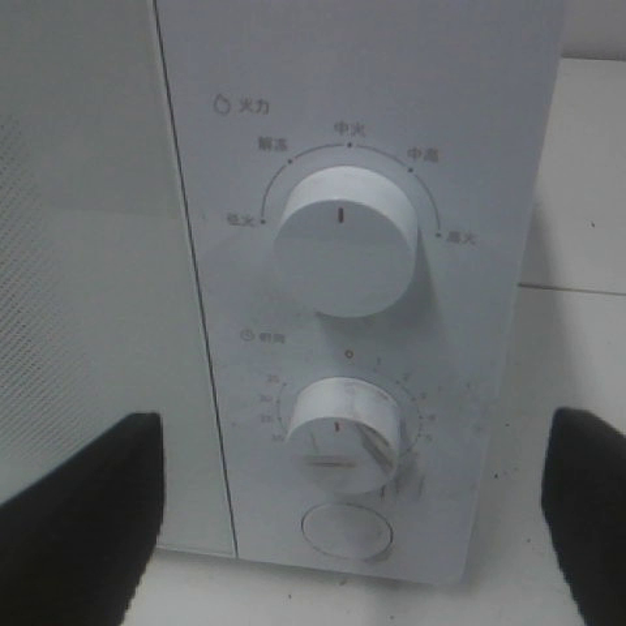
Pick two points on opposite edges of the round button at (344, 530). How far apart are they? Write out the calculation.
Physical span ≈ 3.5 cm
Edge pixels: (301, 525), (392, 536)
Span in pixels = √((392 - 301)² + (536 - 525)²) = 92 px
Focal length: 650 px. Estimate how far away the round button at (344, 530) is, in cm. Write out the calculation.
Distance from the camera = focal length · physical span / span in pixels = 650 · 3.5 / 92 = 24.7 cm
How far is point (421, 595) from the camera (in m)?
0.283
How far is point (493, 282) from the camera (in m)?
0.181
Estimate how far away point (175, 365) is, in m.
0.217
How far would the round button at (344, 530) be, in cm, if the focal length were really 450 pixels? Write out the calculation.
Distance from the camera = focal length · physical span / span in pixels = 450 · 3.5 / 92 = 17.1 cm
